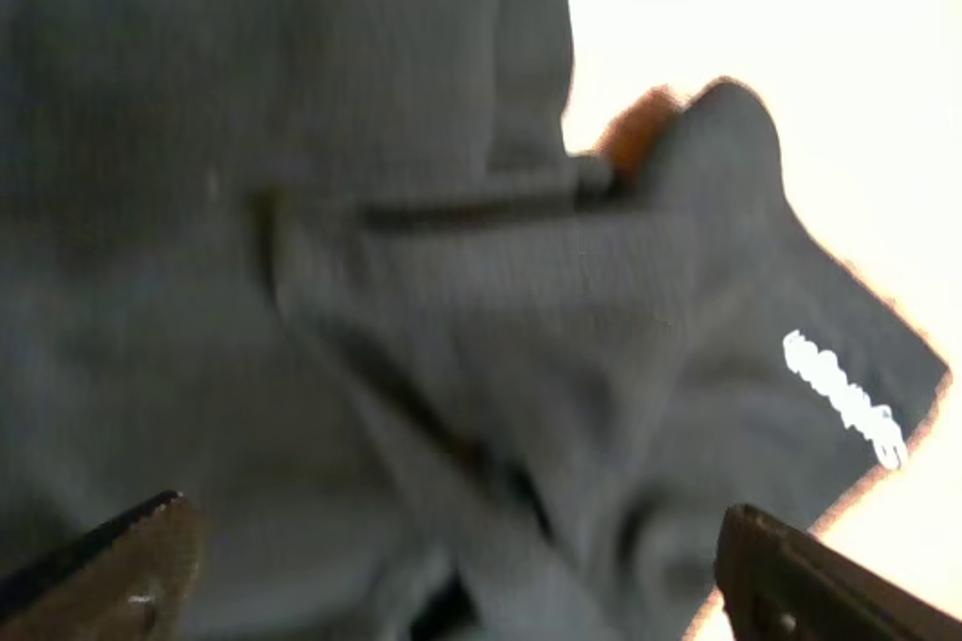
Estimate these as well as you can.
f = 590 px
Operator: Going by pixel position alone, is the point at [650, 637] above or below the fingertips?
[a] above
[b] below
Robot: [b]
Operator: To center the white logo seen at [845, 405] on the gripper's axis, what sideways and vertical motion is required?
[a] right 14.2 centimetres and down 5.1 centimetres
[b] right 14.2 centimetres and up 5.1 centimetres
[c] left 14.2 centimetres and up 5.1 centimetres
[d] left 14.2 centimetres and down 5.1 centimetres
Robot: [a]
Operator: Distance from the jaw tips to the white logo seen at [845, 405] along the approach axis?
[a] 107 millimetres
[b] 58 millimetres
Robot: [a]
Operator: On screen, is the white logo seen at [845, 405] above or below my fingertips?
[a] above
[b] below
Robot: [a]
